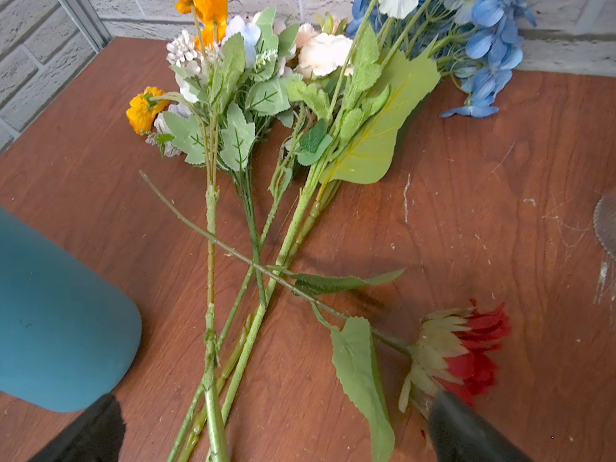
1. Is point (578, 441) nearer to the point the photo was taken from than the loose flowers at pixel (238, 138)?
yes
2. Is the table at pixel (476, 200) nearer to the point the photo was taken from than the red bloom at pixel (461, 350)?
no
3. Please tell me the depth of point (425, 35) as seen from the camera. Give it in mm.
303 mm
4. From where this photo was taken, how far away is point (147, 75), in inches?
18.9 in
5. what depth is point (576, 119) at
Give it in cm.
31.0 cm
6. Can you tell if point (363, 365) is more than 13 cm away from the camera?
yes
